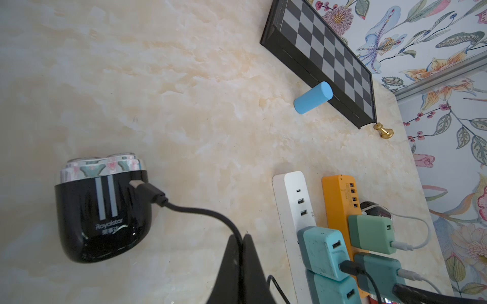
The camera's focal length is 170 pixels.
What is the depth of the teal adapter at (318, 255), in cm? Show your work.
Real size ≈ 4.8 cm
Edge pixels: (303, 260), (346, 248)
Size in the image = √((346 - 303)² + (260 - 248)²) = 45 px
Distance from the camera = focal length · real size / size in the image = 170 · 4.8 / 45 = 18.1 cm
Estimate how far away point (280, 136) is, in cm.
27.4
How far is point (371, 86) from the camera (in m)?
0.437
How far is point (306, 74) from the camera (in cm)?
33.6
